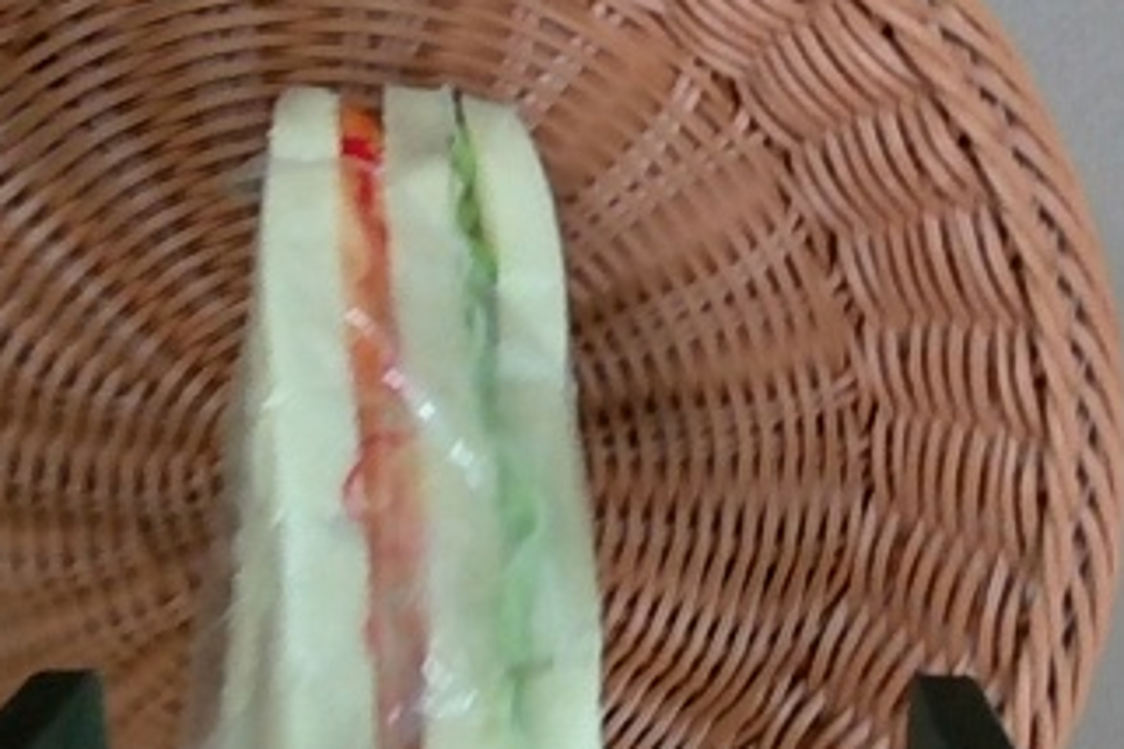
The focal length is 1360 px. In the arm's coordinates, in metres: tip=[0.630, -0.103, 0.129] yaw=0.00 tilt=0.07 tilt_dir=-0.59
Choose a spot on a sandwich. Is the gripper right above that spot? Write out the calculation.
Sandwich: pixel (407, 537)
Spot straight below the gripper: (520, 572)
Offset right in the image ≈ -0.016 m
Offset up in the image ≈ 0.006 m
Image right, in the arm's axes = (cos(yaw), sin(yaw)) = (cos(0.00), sin(0.00)) = (1.000, 0.000)
Image up, in the arm's axes = (-sin(yaw), cos(yaw)) = (0.000, 1.000)
Move = offset right × image right + offset up × image up = -0.016 × (1.000, 0.000) + 0.006 × (0.000, 1.000) = (-0.016, 0.006) m
New position = tip + move = (0.630, -0.103) + (-0.016, 0.006) = (0.614, -0.097) m
Length of the move = √((-0.016)² + 0.006²) = 0.017 m
Lined up (within 0.02 m)? 0.017 < 0.02, so yes
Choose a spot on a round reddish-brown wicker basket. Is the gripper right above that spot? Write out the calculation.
Round reddish-brown wicker basket: pixel (859, 134)
Spot straight below the gripper: (520, 572)
Offset right in the image ≈ 0.063 m
Offset up in the image ≈ 0.056 m
Image right, in the arm's axes = (cos(yaw), sin(yaw)) = (cos(0.00), sin(0.00)) = (1.000, 0.000)
Image up, in the arm's axes = (-sin(yaw), cos(yaw)) = (0.000, 1.000)
Move = offset right × image right + offset up × image up = 0.063 × (1.000, 0.000) + 0.056 × (0.000, 1.000) = (0.063, 0.056) m
New position = tip + move = (0.630, -0.103) + (0.063, 0.056) = (0.693, -0.047) m
Length of the move = √(0.063² + 0.056²) = 0.084 m
Lined up (within 0.02 m)? 0.084 ≥ 0.02, so no
